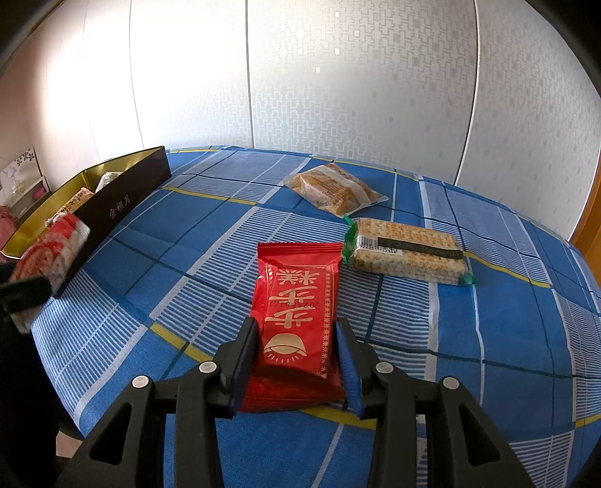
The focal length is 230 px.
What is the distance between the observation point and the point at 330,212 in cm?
21.6

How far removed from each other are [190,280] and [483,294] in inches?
8.87

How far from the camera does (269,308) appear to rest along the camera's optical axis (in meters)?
0.12

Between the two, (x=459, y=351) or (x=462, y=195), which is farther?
(x=462, y=195)

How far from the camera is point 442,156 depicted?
0.30 m

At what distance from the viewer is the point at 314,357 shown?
9.8 centimetres

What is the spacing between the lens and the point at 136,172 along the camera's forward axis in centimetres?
23.3

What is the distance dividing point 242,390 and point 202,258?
4.82 inches

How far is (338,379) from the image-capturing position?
0.312ft

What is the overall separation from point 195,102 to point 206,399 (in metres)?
0.54

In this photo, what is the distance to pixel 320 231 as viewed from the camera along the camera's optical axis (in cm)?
19.5

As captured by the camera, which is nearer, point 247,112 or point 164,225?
point 164,225

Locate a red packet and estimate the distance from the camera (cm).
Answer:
[301, 319], 11.3 cm

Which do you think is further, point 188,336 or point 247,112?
point 247,112

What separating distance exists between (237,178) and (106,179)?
0.23 meters

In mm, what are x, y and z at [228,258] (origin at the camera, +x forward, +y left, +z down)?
(172, 52, -3)

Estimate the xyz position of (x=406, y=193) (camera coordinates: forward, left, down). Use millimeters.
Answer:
(250, -135, -83)

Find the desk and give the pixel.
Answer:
(507,319)

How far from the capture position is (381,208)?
22.3cm
